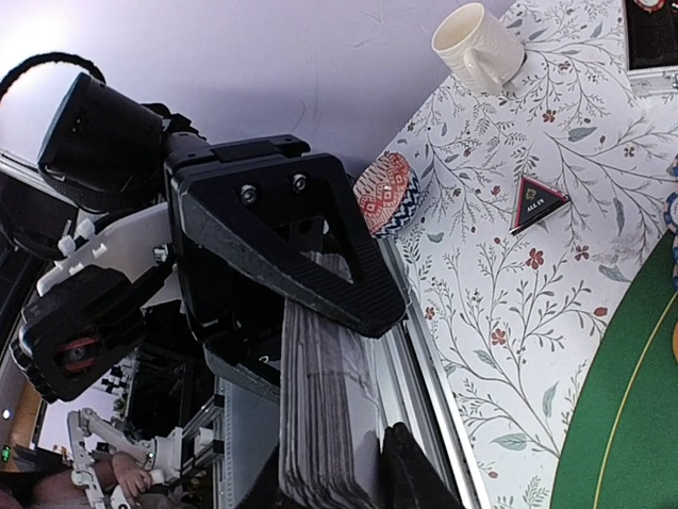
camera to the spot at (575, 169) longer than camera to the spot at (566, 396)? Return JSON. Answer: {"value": true}
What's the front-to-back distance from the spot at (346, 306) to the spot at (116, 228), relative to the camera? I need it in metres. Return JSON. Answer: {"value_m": 0.025}
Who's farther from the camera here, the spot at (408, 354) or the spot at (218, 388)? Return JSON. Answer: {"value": "spot at (218, 388)"}
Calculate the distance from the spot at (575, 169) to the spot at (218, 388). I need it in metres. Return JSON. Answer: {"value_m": 0.833}
